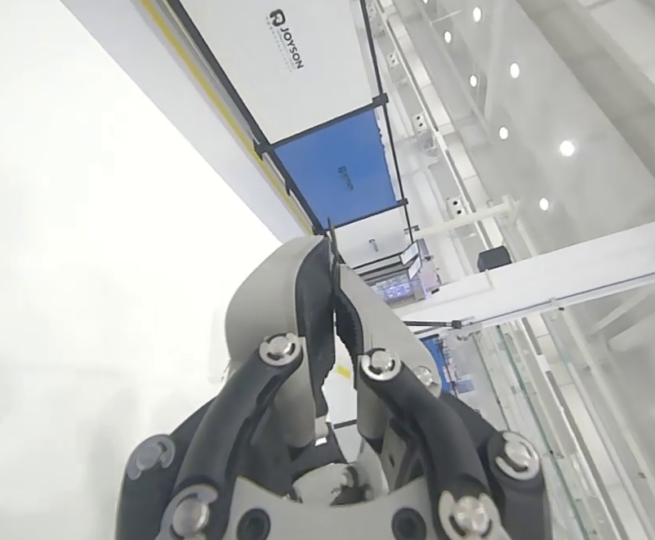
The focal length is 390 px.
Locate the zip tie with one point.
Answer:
(330, 244)

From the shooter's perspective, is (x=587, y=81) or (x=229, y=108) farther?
(x=587, y=81)

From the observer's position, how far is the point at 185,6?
1924 mm

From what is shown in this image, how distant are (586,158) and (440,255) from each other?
215.3 cm

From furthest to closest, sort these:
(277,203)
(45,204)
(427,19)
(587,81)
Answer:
(427,19), (587,81), (277,203), (45,204)

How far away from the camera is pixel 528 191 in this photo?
17.318 feet

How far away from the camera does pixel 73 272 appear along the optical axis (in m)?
0.259

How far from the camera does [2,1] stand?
263 millimetres

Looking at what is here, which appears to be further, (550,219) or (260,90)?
(550,219)

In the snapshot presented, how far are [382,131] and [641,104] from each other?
291.4 centimetres

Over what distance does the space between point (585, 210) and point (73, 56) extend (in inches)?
209.93

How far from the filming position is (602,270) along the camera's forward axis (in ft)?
12.099

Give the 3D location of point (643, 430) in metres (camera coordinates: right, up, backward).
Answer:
(3.905, -1.983, -4.442)

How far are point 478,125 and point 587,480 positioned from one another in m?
5.352

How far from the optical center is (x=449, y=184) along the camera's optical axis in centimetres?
583.3

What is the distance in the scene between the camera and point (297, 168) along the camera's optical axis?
288.1 centimetres

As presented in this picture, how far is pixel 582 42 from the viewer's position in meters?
3.986

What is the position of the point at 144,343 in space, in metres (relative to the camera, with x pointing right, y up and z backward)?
(-0.151, -0.061, -0.305)
